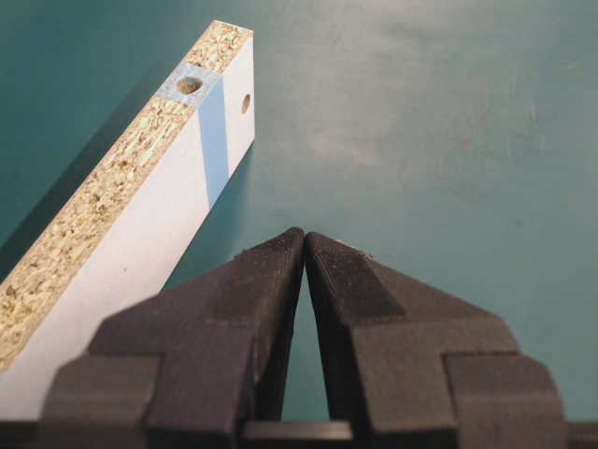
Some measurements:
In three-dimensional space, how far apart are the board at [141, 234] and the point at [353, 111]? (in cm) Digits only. 12.4
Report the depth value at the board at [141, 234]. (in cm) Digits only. 18.0
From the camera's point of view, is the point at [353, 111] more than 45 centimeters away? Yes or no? No
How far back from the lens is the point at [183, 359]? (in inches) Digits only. 2.9
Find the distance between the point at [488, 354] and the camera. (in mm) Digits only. 74
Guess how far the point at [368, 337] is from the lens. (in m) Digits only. 0.077
